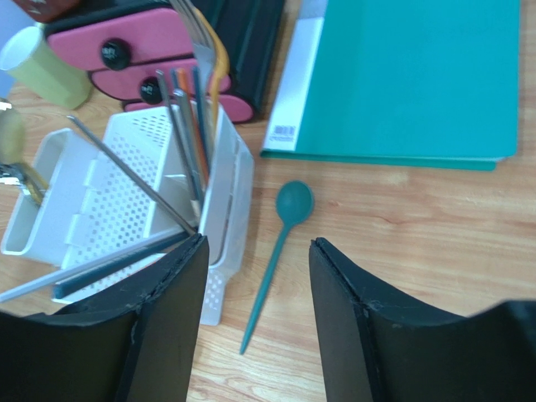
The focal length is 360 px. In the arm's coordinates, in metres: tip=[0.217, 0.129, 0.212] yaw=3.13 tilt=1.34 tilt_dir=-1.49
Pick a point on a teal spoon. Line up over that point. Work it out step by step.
Teal spoon: pixel (293, 201)
Spot straight below the gripper: (342, 309)
Gap right in the image ≈ -0.036 m
Gap up in the image ≈ 0.107 m
Image right, in the arm's axes = (cos(yaw), sin(yaw)) = (cos(3.13), sin(3.13)) = (-1.000, 0.012)
Image up, in the arm's axes = (-sin(yaw), cos(yaw)) = (-0.012, -1.000)
Move = gap right × image right + gap up × image up = -0.036 × (-1.000, 0.012) + 0.107 × (-0.012, -1.000) = (0.035, -0.107) m
Goal = tip + move = (0.217, 0.129) + (0.035, -0.107) = (0.252, 0.022) m
Distance to move = √(0.035² + (-0.107)²) = 0.113 m
Lined up before moving (within 0.02 m)? 0.113 ≥ 0.02, so no
